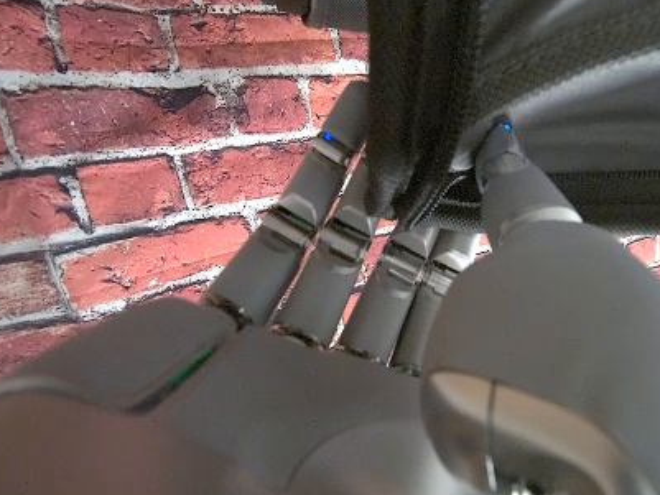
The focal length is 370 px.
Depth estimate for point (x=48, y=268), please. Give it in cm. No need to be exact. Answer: It's about 43 centimetres away.
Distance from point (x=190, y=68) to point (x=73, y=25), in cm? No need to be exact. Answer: I get 10 centimetres.
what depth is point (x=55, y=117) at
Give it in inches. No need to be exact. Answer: 16 inches or so.
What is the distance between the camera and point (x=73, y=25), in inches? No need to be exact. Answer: It's 17 inches away.
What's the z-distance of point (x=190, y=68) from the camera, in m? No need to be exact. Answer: Approximately 0.45 metres.
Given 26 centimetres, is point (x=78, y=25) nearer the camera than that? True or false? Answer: false
